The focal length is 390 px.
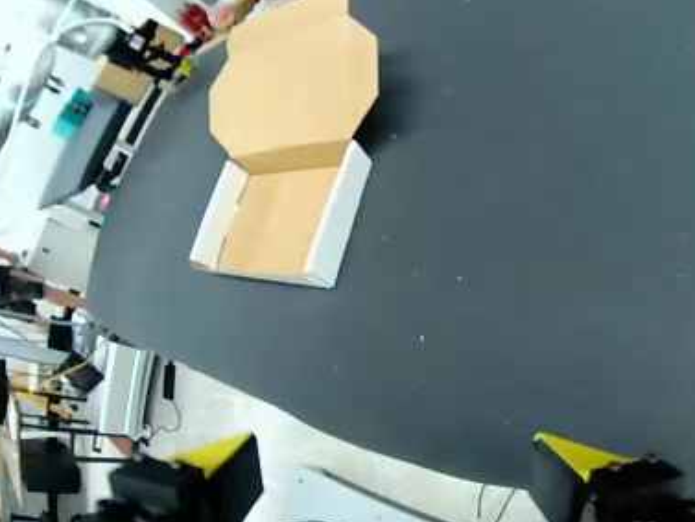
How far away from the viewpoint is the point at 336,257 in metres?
0.368

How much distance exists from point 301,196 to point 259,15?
0.239 metres

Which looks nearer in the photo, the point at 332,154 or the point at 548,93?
the point at 548,93

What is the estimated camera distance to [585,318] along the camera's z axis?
244mm

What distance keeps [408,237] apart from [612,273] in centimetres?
18.1

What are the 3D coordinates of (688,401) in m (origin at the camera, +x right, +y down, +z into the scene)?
(0.239, 0.095, 0.180)

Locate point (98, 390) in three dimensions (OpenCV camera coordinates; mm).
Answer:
(-1221, 578, 1507)

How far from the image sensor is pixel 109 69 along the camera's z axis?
45.51 inches

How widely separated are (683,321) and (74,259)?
3241 millimetres

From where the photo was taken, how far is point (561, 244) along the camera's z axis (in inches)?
10.72

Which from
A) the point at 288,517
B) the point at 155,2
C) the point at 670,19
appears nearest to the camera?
the point at 670,19

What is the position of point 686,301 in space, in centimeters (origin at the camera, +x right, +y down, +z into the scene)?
(24.9, 2.5, 20.3)

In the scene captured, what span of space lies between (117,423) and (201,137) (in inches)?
60.37

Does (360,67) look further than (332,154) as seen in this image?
No

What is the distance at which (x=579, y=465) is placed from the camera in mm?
69

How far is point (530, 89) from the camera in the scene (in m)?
0.336

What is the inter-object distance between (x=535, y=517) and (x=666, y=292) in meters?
0.815

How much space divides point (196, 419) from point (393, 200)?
5.001 feet

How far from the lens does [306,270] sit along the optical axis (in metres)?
0.340

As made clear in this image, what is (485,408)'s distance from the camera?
26.1 cm

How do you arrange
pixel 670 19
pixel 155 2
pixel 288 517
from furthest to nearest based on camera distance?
pixel 155 2, pixel 288 517, pixel 670 19

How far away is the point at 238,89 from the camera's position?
0.441m

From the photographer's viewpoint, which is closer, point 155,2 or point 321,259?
point 321,259
